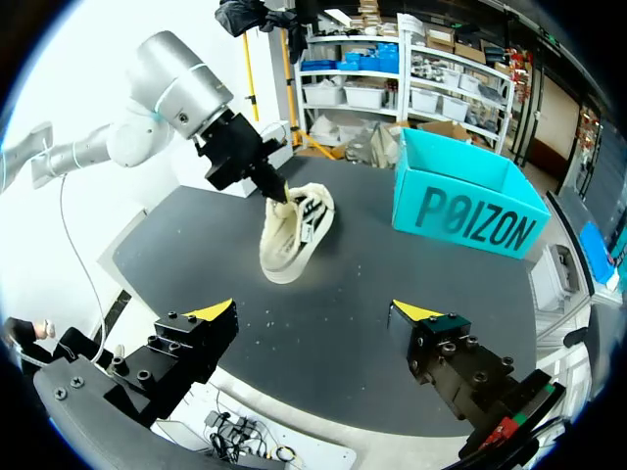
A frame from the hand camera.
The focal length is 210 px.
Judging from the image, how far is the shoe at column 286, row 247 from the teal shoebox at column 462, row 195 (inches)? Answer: 14.1 inches
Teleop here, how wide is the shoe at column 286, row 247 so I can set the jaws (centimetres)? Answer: 12.0 centimetres
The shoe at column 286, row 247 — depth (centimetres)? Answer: 39.0 centimetres
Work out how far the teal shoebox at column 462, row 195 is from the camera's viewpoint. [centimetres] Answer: 31.7 centimetres
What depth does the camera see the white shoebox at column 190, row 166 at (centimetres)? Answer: 58.5 centimetres
